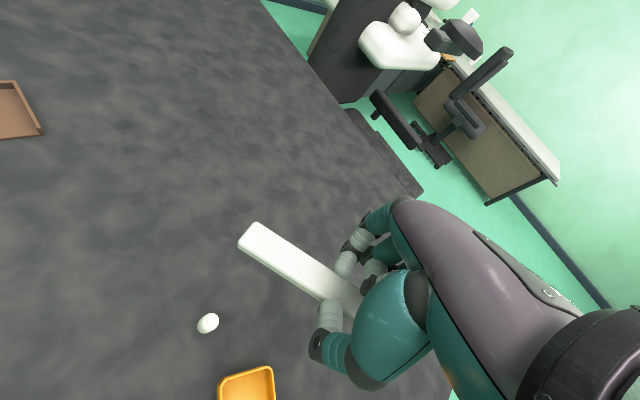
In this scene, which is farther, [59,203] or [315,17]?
[315,17]

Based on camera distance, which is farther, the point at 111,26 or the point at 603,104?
the point at 603,104

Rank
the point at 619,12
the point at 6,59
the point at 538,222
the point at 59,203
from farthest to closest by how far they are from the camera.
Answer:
1. the point at 538,222
2. the point at 619,12
3. the point at 6,59
4. the point at 59,203

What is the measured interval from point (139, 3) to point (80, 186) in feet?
1.67

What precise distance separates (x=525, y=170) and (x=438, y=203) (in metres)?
1.20

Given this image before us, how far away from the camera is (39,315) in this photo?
27.5 cm

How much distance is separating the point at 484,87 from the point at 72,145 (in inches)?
149.26

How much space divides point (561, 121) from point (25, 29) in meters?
4.76

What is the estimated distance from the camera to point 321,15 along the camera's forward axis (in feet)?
11.54

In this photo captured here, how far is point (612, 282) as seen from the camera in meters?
3.52

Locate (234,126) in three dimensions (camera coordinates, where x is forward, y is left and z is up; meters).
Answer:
(0.553, 0.191, 0.164)

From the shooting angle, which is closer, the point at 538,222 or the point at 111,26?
the point at 111,26

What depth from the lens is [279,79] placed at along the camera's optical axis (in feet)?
2.39

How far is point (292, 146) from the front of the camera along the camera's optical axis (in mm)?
619

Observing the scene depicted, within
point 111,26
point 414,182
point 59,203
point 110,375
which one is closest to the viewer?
point 110,375

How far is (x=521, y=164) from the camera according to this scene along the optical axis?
287.5cm

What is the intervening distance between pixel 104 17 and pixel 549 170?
12.095 ft

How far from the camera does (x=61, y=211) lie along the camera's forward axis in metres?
0.33

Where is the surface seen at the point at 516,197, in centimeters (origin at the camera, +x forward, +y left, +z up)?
(381.7, -302.8, 3.9)

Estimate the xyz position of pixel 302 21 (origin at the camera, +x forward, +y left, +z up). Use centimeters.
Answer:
(309.0, 21.8, 222.7)

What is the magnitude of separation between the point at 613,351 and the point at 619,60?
15.279 ft

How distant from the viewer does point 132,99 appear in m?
0.46

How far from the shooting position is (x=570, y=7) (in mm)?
2924
